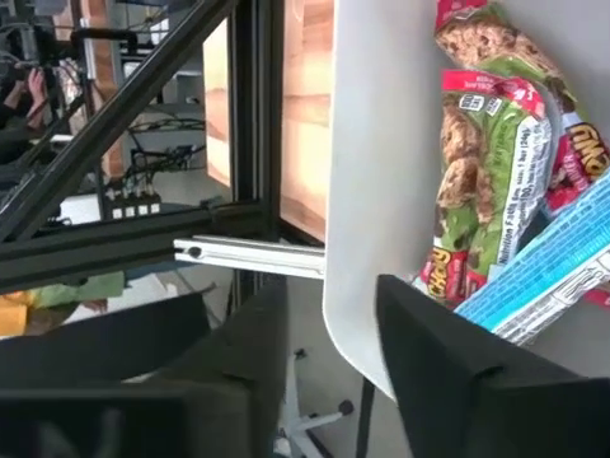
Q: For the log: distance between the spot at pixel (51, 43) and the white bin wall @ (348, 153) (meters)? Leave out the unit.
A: 1.189
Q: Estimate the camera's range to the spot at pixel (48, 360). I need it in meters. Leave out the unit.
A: 2.428
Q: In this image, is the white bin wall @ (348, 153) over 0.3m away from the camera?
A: No
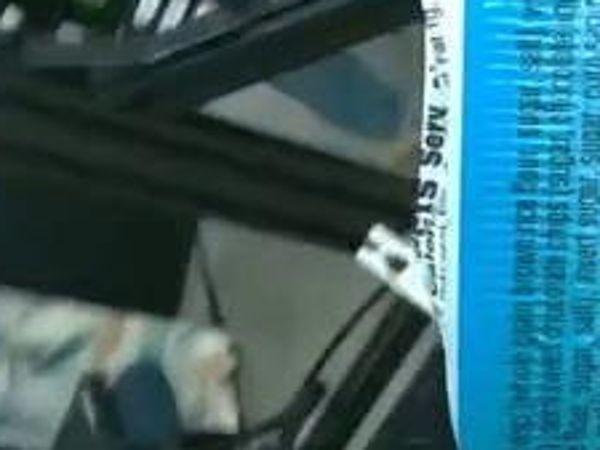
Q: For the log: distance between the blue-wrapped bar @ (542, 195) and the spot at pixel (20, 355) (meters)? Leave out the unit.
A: 2.972
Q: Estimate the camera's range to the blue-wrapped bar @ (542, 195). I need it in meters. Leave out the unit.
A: 0.072
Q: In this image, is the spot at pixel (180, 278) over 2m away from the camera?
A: Yes
